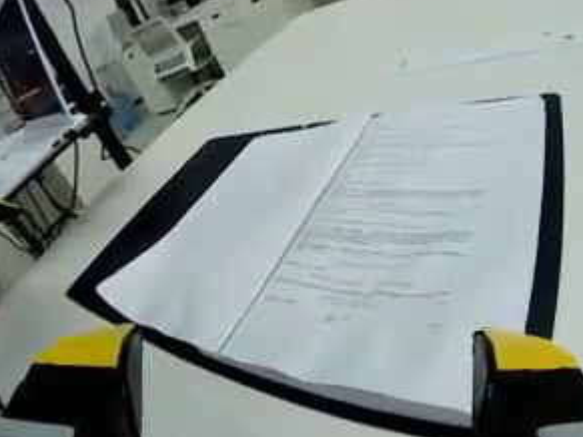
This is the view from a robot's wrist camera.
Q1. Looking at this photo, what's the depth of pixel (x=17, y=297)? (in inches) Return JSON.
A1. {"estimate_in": 20.3}

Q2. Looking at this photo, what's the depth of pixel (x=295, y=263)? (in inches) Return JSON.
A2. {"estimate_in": 12.6}

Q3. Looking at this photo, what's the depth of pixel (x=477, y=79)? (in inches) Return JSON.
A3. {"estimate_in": 16.7}

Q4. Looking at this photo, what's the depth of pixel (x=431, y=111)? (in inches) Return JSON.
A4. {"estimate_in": 15.6}

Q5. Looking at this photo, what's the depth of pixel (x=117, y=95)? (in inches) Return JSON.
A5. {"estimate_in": 154.3}

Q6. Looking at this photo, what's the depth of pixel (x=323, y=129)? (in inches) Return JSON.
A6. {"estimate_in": 19.0}

